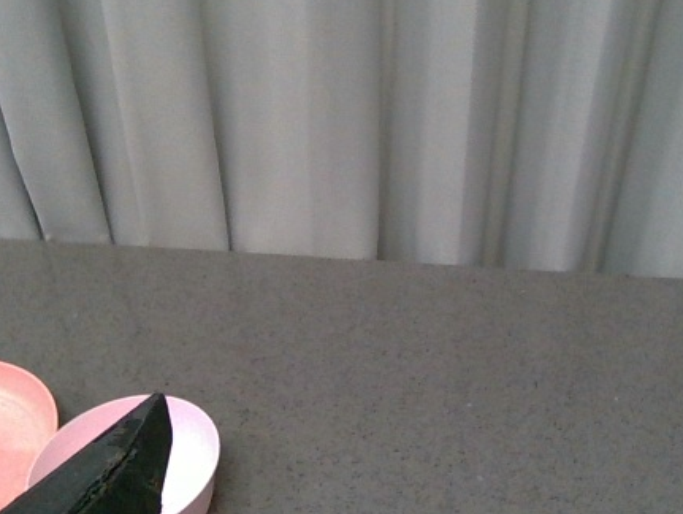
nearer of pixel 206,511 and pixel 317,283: pixel 206,511
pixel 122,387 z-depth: 53.5 cm
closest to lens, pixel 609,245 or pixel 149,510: pixel 149,510
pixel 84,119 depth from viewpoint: 68.8 cm
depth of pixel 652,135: 64.5 cm
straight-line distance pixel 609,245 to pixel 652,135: 13.6 cm
